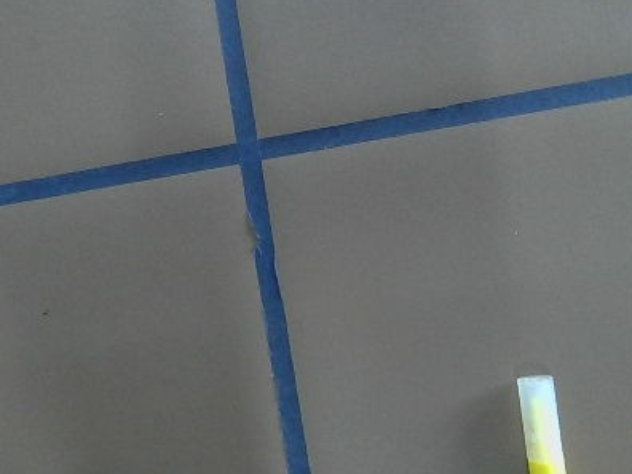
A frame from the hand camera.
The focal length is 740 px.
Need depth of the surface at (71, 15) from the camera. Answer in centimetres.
Approx. 34.9 cm.
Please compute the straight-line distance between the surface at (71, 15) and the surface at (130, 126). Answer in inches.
Approx. 2.4 in.
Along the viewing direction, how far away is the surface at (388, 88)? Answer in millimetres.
Approx. 345 mm.
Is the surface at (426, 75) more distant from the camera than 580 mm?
No.
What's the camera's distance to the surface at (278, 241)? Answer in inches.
Approx. 13.7 in.
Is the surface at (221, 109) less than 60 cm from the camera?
Yes.
